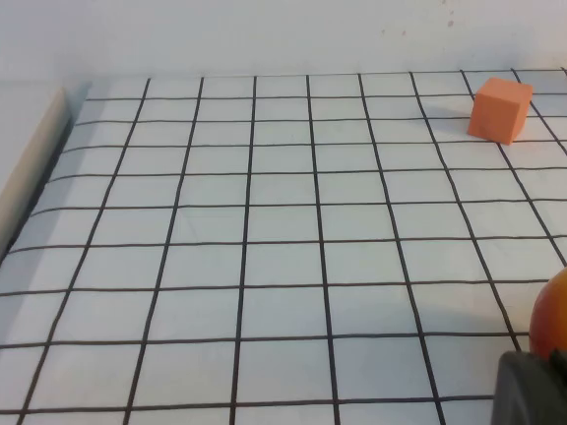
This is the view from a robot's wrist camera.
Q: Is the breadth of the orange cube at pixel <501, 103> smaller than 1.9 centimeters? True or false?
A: False
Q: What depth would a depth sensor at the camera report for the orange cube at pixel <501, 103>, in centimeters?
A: 48 centimeters
